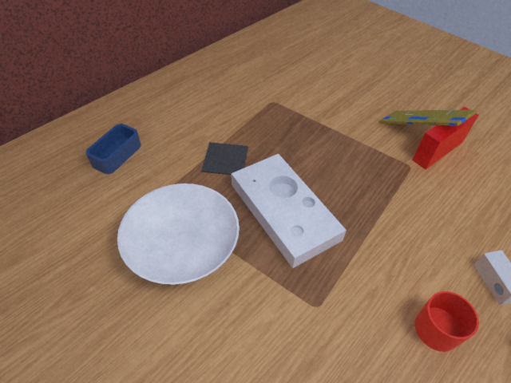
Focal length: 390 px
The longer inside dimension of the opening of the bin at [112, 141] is 3 inches.
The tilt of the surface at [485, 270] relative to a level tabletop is 90 deg.
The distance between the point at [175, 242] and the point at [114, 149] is 10 inches.
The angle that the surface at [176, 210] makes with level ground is 30 deg.
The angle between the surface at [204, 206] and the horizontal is 38 deg.
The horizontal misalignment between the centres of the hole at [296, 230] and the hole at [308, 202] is 2 inches.
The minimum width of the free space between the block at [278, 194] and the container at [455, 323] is 6 inches.
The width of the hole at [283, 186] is 2 inches.
